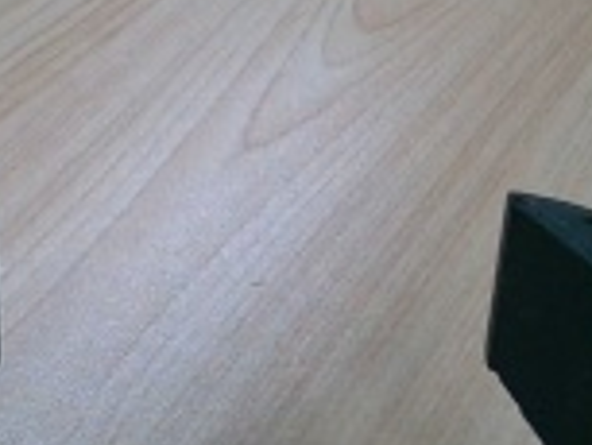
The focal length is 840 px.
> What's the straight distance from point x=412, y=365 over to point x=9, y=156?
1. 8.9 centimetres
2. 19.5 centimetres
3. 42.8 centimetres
1.
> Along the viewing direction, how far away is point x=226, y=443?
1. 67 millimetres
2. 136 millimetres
2.
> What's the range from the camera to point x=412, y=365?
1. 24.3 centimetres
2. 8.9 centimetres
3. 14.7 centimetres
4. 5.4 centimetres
3.
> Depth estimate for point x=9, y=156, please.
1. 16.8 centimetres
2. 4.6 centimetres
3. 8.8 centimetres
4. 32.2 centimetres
1.
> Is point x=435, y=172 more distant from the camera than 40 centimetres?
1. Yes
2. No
2.
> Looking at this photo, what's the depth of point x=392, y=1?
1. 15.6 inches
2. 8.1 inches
2.
